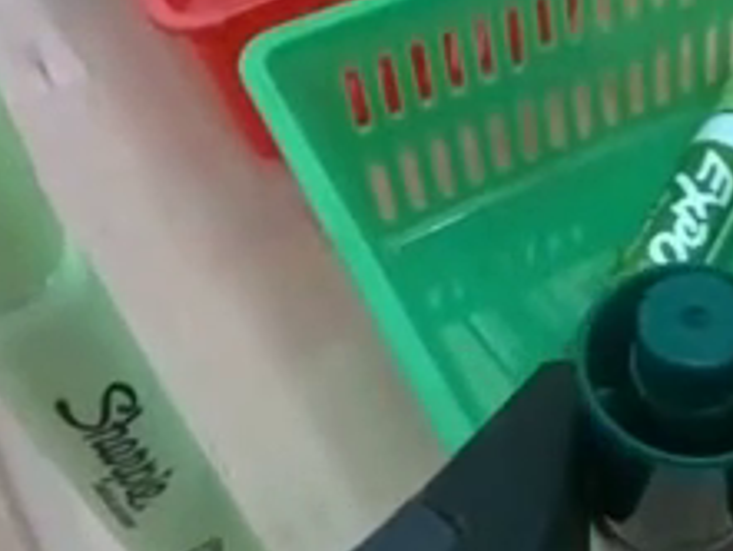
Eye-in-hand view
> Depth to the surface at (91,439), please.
14.7 cm
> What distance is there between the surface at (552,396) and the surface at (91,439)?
7.3 cm
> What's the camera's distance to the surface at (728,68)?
24.6 cm
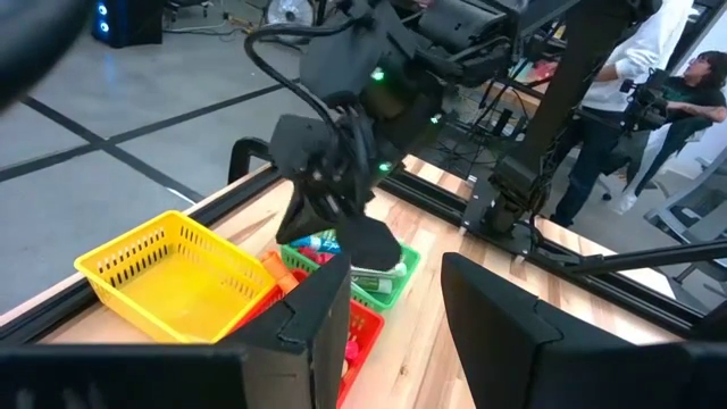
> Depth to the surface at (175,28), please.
347.0 cm
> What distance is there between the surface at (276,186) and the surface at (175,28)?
371.8 cm
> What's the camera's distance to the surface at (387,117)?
29.8 cm
